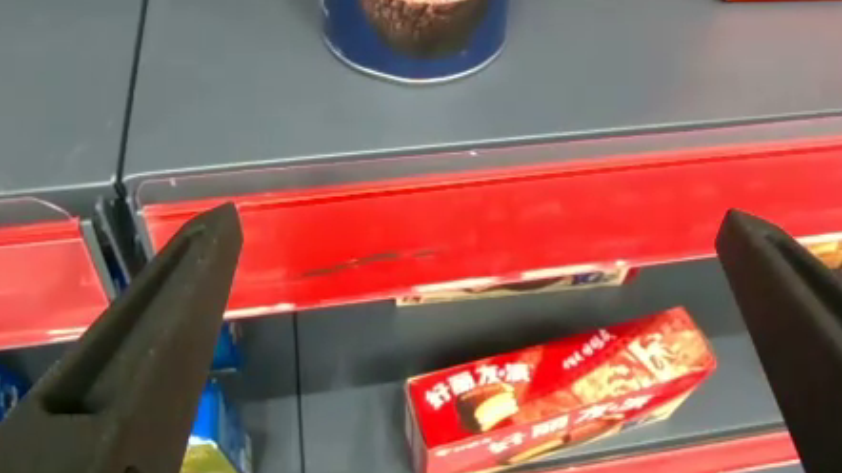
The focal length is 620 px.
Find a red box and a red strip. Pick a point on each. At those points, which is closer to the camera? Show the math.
Red box: at (555, 399), depth ≈ 45.1 cm
Red strip: at (595, 210), depth ≈ 21.4 cm
Compare the depths: 21.4 < 45.1
Answer: red strip
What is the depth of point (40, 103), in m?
0.20
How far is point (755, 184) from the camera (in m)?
0.22
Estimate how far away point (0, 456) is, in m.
0.07
